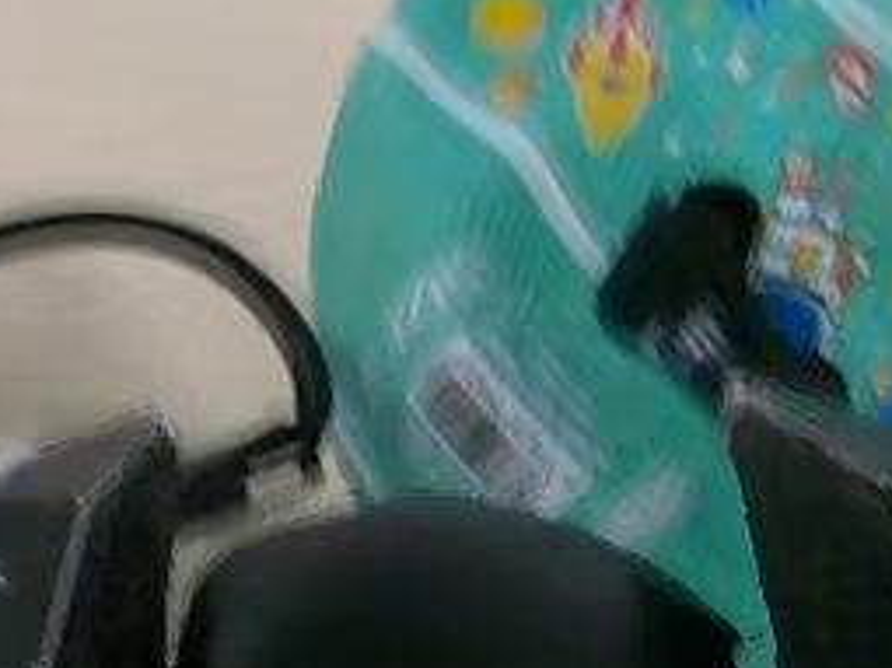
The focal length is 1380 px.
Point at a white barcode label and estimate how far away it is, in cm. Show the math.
Position in the image: (477, 417)
Opposite edges: (432, 368), (559, 508)
Span in the image = √((559 − 432)² + (508 − 368)²) = 189 px
Actual span ≈ 3.3 cm
Distance = focal length × actual span / span in the image = 1380 × 3.3 / 189 = 24.1 cm
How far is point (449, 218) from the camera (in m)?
0.247
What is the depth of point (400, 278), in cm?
24.8
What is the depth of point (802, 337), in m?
0.218
